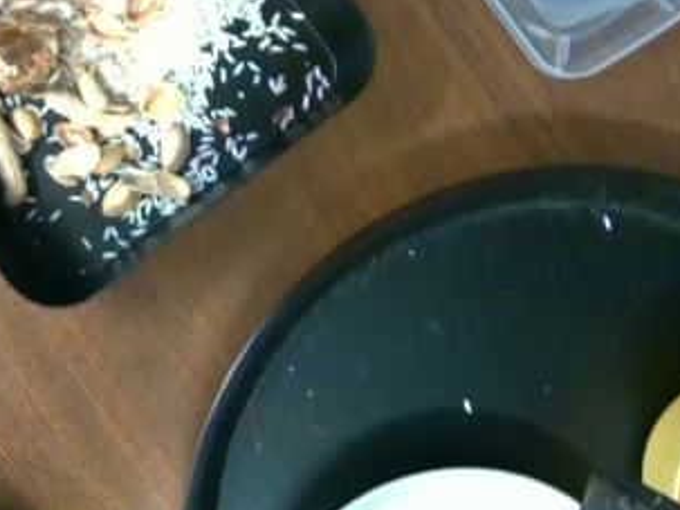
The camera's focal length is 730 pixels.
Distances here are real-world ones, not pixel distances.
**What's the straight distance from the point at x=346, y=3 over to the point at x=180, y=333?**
17.4 cm

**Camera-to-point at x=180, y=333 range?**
34.7 cm

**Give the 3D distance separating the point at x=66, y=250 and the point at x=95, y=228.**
1.8 cm

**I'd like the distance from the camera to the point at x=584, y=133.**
37.4 cm

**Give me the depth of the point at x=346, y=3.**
34.3 cm

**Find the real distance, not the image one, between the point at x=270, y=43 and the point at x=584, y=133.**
15.8 cm

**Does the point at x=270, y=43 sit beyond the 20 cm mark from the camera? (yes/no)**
yes

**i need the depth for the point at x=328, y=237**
35.6 cm

